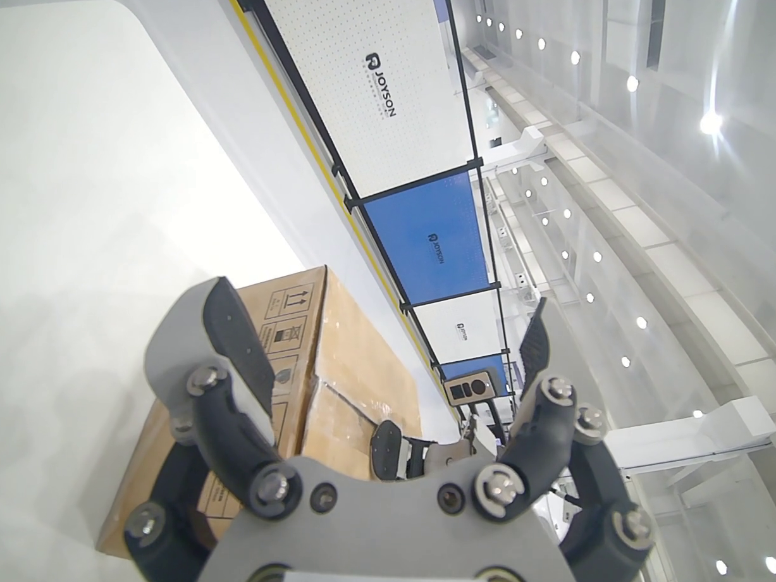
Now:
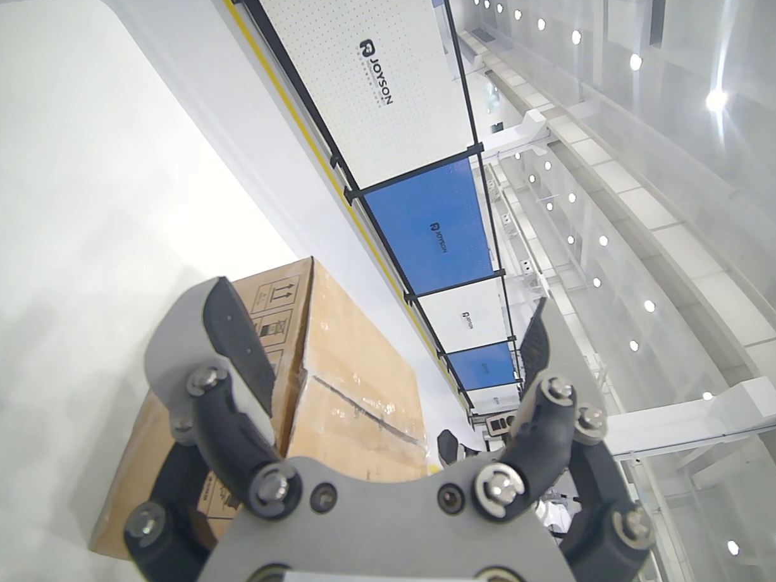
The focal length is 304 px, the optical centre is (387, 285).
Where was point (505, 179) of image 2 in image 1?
[502, 193]
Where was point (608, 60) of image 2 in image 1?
[606, 81]
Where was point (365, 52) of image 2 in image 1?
[371, 65]
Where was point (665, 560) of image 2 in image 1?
[653, 579]
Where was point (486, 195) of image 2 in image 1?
[484, 208]
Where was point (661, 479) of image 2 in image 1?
[650, 497]
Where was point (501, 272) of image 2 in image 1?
[496, 285]
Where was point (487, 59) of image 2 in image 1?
[488, 75]
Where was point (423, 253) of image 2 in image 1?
[420, 263]
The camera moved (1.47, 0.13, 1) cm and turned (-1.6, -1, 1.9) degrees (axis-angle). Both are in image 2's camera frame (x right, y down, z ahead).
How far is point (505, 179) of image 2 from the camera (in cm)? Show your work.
Match in image 1: (502, 193)
Lens distortion: small
Corrected for the turn = (502, 193) rotated by (1.6, 1, -1.9) degrees = (506, 179)
Parallax in x = 506 - 505 = 1 px, too small to triangulate
Estimated depth ≈ 771.2 cm
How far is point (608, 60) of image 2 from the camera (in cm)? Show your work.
Match in image 1: (606, 81)
Lens distortion: too large to triangulate
Estimated depth ≈ 507.9 cm
